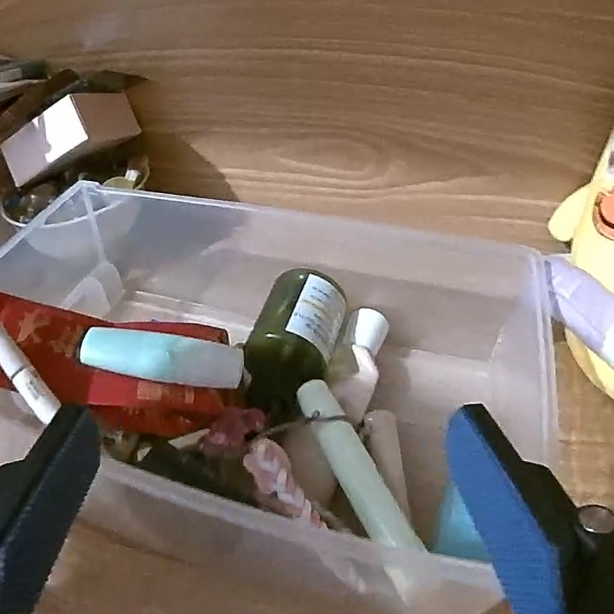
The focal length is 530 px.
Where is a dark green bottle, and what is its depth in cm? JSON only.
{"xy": [290, 343], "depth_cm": 23.5}
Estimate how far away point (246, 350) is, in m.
0.24
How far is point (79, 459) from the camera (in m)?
0.10
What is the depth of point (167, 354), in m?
0.22
